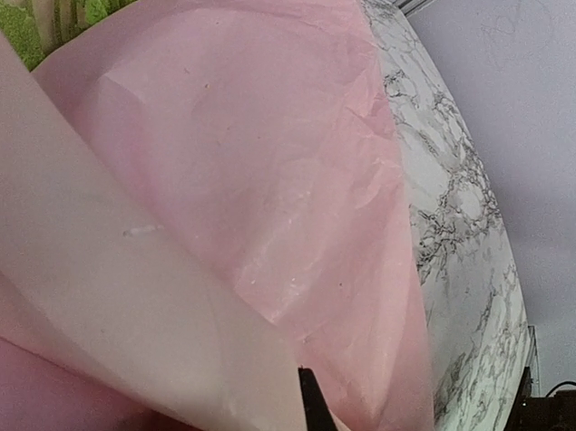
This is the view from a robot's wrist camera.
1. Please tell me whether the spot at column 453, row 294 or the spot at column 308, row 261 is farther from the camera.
spot at column 453, row 294
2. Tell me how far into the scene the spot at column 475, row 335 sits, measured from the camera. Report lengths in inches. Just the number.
10.9
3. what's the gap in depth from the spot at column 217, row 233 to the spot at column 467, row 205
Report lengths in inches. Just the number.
8.0
